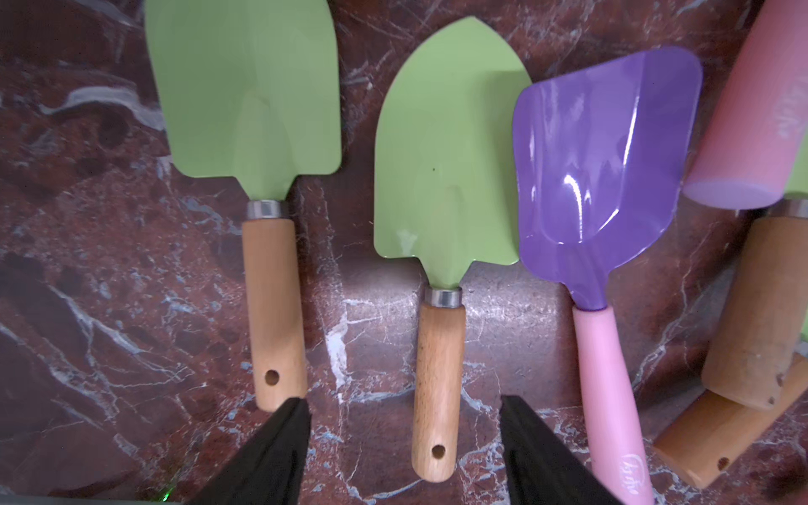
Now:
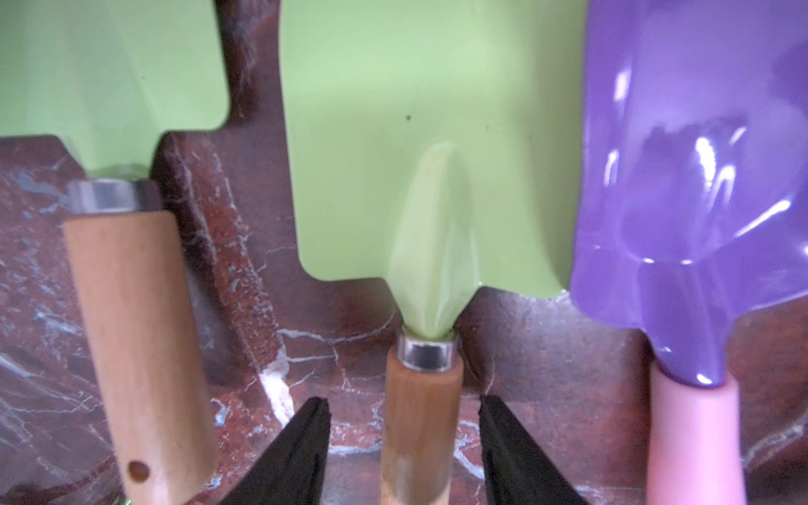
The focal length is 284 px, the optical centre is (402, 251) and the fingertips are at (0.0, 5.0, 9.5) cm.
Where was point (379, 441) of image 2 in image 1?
[406, 385]
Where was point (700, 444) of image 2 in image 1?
[599, 345]
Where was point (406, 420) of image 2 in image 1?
[436, 337]
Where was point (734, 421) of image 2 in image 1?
[614, 329]
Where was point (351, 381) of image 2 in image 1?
[390, 336]
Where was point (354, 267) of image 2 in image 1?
[403, 249]
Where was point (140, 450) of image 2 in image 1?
[275, 363]
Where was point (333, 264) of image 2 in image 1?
[393, 247]
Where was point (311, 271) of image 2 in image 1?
[379, 252]
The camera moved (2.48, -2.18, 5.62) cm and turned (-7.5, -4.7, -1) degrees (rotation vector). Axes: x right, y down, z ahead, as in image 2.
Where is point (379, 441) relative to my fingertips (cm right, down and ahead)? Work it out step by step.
Match in image 1: (406, 385)
Lens distortion: small
Without the rotation = (406, 385) rotated by (7.5, 4.7, 1) degrees = (427, 343)
Disparity in y = 343 − 441 = -98 px
Pixels from centre = 343 − 251 = 92 px
Depth = (focal length × move down − pixels from centre × move ahead) / disparity = (284 × (-2.18) − 92 × 5.62) / (-98) = (-619.12 − 517.04) / (-98) = -1136.16 / (-98) = 11.6 cm
Right of the camera ≈ -0.9 cm
Down from the camera ≈ 7.3 cm
From the fingertips = (right, down, depth) − fingertips = (-0.9, 7.3, 11.6) − (0.0, 5.0, 9.5) = (-0.9, 2.3, 2.1) cm
Between the fingers? no
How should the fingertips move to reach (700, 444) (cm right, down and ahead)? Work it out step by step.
Match in image 1: (599, 345)
Lens distortion: small
Without the rotation = (599, 345) rotated by (7.5, 4.7, 1) degrees = (626, 313)
Disparity in y = 313 − 444 = -131 px
Pixels from centre = 313 − 251 = 62 px
Depth = (focal length × move down − pixels from centre × move ahead) / disparity = (284 × (-2.18) − 62 × 5.62) / (-131) = (-619.12 − 348.44) / (-131) = -967.56 / (-131) = 7.4 cm
Right of the camera ≈ 7.8 cm
Down from the camera ≈ 4.7 cm
From the fingertips = (right, down, depth) − fingertips = (7.8, 4.7, 7.4) − (0.0, 5.0, 9.5) = (7.8, -0.3, -2.1) cm
Between the fingers? no
